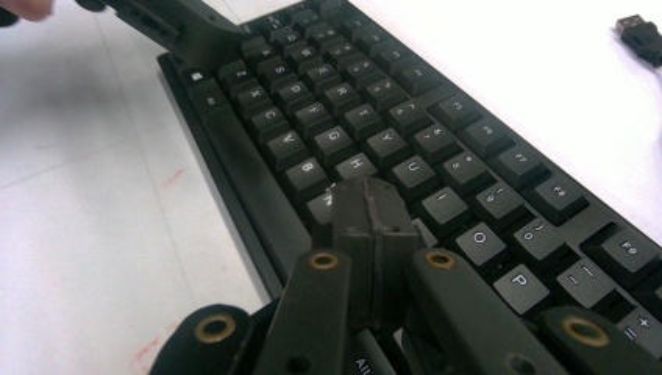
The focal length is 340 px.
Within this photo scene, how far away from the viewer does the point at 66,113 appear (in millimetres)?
196

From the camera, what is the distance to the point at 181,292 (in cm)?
13.6

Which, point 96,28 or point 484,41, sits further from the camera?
point 96,28

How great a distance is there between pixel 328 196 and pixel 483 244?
0.061 meters

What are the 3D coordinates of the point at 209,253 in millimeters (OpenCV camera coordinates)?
(-51, 28, 145)

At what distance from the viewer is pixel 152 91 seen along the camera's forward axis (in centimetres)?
20.5

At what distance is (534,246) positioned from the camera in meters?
0.121

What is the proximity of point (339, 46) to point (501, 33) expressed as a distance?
12.0 centimetres

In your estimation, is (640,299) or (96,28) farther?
(96,28)

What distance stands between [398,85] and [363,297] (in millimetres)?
132

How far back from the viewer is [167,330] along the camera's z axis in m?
0.128

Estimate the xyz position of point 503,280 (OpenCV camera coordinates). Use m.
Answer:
(0.059, 0.032, 0.115)

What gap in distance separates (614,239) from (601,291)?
22mm

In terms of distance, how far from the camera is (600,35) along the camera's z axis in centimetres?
22.5

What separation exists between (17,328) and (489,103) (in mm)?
241

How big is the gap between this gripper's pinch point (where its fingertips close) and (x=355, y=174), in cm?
3.3

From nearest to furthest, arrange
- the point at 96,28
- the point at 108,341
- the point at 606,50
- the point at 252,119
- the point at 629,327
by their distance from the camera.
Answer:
the point at 629,327 → the point at 108,341 → the point at 252,119 → the point at 606,50 → the point at 96,28

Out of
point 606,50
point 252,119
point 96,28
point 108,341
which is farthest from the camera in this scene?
point 96,28

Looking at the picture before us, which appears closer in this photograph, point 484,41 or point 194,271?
point 194,271

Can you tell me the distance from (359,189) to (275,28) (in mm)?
150

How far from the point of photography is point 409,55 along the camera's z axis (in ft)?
0.604

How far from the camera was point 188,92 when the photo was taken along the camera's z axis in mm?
180

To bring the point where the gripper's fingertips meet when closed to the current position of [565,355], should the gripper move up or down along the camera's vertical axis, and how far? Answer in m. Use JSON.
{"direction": "down", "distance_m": 0.018}

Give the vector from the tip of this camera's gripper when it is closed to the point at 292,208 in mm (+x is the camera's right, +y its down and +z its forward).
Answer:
(-24, 0, 24)

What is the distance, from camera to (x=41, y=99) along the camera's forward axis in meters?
0.203

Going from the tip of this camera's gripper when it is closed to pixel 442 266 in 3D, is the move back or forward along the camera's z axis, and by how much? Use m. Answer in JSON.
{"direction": "back", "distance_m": 0.045}

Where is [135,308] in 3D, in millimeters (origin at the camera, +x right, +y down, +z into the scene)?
(-77, 48, 132)
